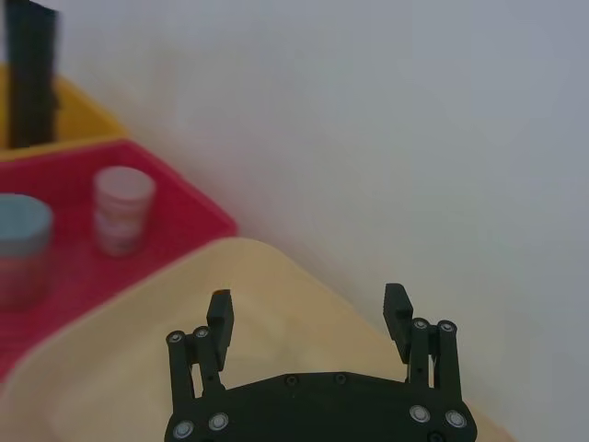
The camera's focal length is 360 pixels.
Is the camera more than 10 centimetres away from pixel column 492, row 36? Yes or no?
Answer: yes
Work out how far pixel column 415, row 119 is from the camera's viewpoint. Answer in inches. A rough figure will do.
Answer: 12 inches from the camera.
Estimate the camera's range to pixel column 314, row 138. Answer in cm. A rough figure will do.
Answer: 37 centimetres, roughly.
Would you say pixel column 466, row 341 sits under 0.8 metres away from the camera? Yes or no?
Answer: yes
